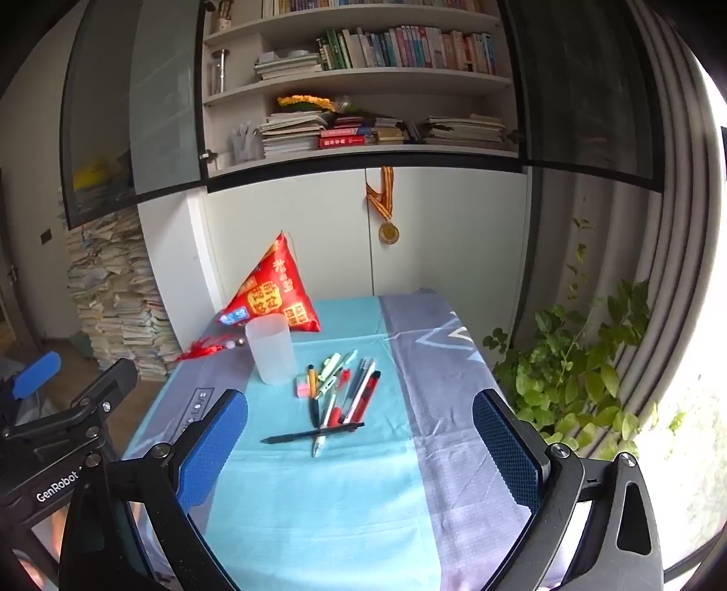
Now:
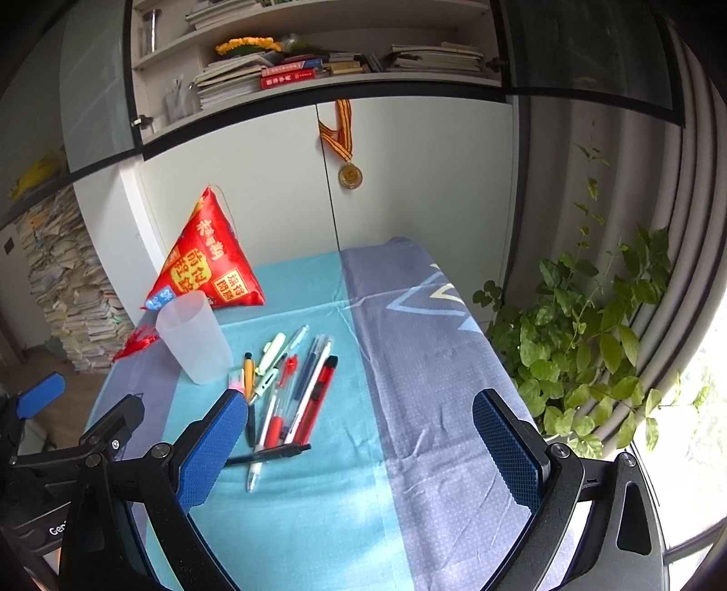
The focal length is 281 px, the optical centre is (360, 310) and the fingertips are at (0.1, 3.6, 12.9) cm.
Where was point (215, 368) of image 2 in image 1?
[284, 373]
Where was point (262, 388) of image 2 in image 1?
[325, 388]
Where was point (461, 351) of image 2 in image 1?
[469, 373]
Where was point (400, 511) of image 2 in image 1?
[422, 470]
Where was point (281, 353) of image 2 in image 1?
[338, 367]
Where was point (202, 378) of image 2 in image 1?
[272, 379]
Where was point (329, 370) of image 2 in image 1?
[375, 380]
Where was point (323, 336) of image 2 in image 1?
[369, 358]
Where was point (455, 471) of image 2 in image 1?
[460, 446]
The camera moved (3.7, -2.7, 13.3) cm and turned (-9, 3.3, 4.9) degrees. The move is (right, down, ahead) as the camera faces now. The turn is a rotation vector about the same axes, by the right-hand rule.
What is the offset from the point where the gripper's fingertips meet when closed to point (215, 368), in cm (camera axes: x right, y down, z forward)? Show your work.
In image 1: (284, 373)
Lens distortion: too large to triangulate
Depth ≈ 30.3 cm
Right of the camera ≈ -17.7 cm
Down from the camera ≈ 7.1 cm
Offset = (right, down, depth) − fingertips = (-17.7, 7.1, 30.3) − (0.1, 3.6, 12.9) = (-17.8, 3.5, 17.4) cm
Between the fingers? no
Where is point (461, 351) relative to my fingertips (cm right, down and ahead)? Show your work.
In image 1: (469, 373)
Lens distortion: too large to triangulate
Depth ≈ 30.9 cm
Right of the camera ≈ 11.7 cm
Down from the camera ≈ 4.7 cm
Offset = (right, down, depth) − fingertips = (11.7, 4.7, 30.9) − (0.1, 3.6, 12.9) = (11.6, 1.1, 18.0) cm
Between the fingers? no
